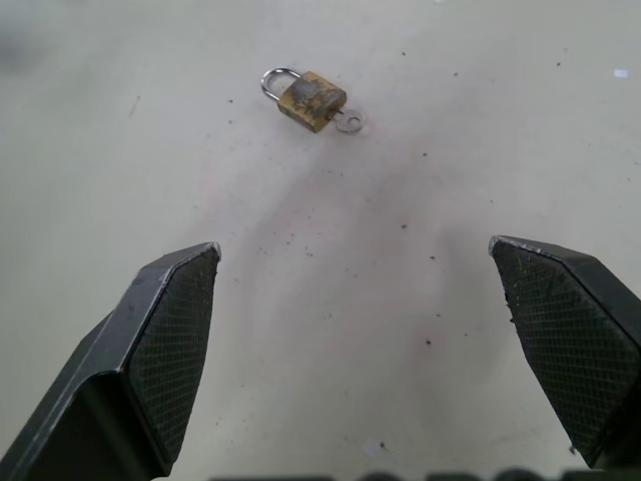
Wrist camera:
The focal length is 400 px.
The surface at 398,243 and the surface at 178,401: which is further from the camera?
The surface at 398,243 is the more distant one.

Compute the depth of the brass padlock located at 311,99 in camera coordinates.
0.144 metres.

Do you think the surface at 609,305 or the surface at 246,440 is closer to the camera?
Should be the surface at 609,305.

